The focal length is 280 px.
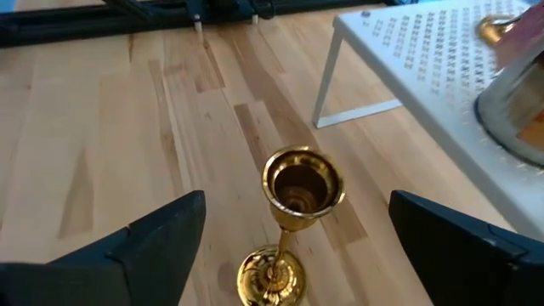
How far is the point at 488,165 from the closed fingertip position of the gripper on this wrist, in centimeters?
13.2

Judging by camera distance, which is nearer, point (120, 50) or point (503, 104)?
point (503, 104)

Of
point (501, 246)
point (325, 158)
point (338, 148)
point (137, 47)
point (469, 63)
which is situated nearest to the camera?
point (501, 246)

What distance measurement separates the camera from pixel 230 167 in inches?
13.18

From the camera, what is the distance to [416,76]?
21.4 cm

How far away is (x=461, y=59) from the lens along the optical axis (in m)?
0.232

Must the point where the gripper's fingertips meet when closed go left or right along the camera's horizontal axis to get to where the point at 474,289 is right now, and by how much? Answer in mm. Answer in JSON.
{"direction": "right", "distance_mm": 39}

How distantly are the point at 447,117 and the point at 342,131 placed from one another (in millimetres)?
194

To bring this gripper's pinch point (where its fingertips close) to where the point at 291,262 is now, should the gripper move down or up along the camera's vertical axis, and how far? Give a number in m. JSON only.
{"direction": "down", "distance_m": 0.088}

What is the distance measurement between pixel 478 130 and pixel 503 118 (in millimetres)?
15

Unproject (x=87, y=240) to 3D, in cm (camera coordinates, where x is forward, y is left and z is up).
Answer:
(27.1, 19.0, -8.8)

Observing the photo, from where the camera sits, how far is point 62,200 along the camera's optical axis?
0.294 metres

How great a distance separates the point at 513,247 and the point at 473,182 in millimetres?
130

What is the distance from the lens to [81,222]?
0.924 feet

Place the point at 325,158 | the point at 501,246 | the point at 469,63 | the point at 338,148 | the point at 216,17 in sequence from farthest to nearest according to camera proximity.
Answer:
the point at 216,17, the point at 338,148, the point at 469,63, the point at 325,158, the point at 501,246

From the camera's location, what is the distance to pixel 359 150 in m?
0.363

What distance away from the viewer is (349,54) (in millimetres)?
487

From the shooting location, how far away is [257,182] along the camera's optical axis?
1.066ft

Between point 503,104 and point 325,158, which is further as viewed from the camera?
point 503,104

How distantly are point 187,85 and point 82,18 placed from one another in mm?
252

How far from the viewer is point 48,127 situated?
34.9 cm

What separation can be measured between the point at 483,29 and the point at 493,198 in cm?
18.7

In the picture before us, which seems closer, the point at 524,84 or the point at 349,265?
the point at 524,84

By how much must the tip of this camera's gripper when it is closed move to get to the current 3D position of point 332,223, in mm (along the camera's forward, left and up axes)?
(193, -50, -59)

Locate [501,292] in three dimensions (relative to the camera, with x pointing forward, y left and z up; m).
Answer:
(0.061, -0.051, -0.032)

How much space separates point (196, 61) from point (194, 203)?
1.327ft

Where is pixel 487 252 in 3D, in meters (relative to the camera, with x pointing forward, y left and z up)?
(0.064, -0.050, -0.023)
